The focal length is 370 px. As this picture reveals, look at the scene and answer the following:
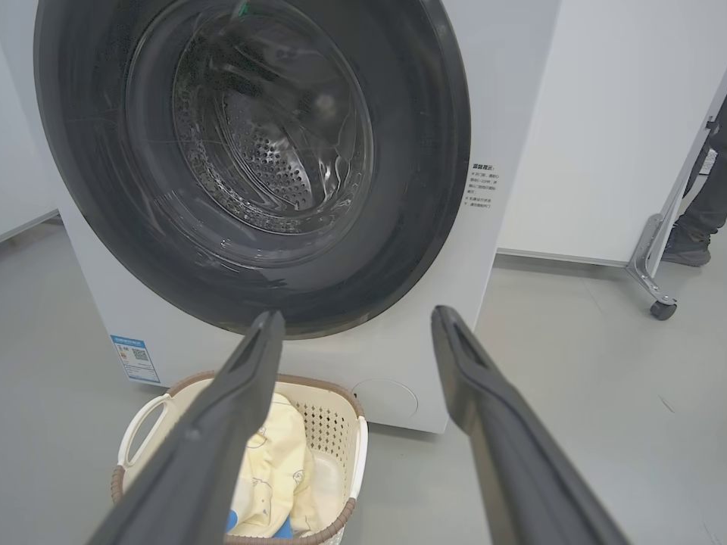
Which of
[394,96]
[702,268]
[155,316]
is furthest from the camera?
[702,268]

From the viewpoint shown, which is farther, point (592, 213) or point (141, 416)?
point (592, 213)

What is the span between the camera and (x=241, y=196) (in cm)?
50.7

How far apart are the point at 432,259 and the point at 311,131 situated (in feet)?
0.681

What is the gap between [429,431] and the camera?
0.618 m

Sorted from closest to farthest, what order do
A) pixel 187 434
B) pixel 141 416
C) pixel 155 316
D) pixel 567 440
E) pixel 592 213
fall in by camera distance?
pixel 187 434
pixel 141 416
pixel 155 316
pixel 567 440
pixel 592 213

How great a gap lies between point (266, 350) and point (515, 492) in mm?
61

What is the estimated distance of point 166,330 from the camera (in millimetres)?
589

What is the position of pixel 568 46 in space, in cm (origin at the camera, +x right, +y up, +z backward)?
(46.5, 51.4, -84.7)

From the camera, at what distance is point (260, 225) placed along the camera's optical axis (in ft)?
1.695

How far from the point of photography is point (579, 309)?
100.7 centimetres

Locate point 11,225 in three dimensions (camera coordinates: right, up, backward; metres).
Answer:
(-1.045, 0.141, -1.074)

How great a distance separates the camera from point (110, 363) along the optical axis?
2.450 ft

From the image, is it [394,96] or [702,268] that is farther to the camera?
[702,268]

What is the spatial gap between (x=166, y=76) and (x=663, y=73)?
1047 mm

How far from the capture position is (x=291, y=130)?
0.452 metres

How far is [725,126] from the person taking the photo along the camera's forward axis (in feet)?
3.560

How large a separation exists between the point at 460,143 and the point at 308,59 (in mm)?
183

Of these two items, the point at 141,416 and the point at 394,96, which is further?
the point at 141,416

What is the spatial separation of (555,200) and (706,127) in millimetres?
383

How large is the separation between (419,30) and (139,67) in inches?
11.84

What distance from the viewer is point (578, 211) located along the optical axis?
104.7 cm

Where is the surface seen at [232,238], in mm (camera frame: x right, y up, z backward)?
(-177, 47, -509)
